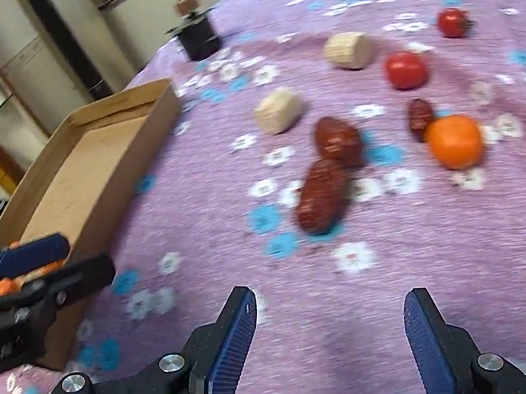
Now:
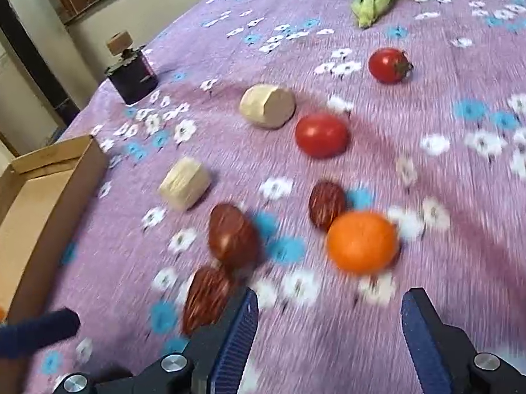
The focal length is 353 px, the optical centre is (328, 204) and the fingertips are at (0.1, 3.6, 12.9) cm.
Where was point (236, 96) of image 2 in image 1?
[316, 45]
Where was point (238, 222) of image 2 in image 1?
[346, 127]
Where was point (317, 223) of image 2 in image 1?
[415, 130]
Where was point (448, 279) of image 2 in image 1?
out of view
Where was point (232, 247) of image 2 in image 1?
[343, 146]
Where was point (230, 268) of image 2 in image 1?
[338, 168]
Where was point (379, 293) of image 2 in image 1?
[473, 181]
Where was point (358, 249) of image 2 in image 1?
[457, 141]
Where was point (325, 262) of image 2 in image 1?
[422, 161]
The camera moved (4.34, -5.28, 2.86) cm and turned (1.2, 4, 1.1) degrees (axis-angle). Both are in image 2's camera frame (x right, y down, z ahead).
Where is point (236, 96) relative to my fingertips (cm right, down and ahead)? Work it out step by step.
Match in image 1: (316, 45)
Lens distortion: too large to triangulate
Depth by eye ≈ 30.3 cm
Right of the camera ≈ -8.3 cm
Down from the camera ≈ -9.9 cm
Offset = (right, down, depth) - fingertips = (-8.3, -9.9, 30.3) - (0.1, 3.6, 12.9) = (-8.4, -13.5, 17.4) cm
Between the fingers? no
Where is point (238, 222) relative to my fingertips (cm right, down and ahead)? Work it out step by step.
Match in image 1: (346, 127)
Lens distortion: small
With the camera's turn undone = (346, 127) rotated by (-1.2, -4, -1.1) degrees = (320, 135)
Disparity in y = 135 - 222 = -87 px
Pixels from centre = 135 - 204 = -69 px
Depth = (focal length * move down - pixels from centre * move ahead) / disparity = (353 * (-5.28) - (-69) * 2.86) / (-87) = (-1863.84 - (-197.34)) / (-87) = -1666.5 / (-87) = 19.2 cm
Right of the camera = (x - centre x) * depth / focal length = (238 - 328) * 19.2 / 353 = -4.9 cm
Down from the camera = (y - centre y) * depth / focal length = (222 - 204) * 19.2 / 353 = 1.0 cm
Offset = (right, down, depth) - fingertips = (-4.9, 1.0, 19.2) - (0.1, 3.6, 12.9) = (-5.0, -2.6, 6.3) cm
Between the fingers? no
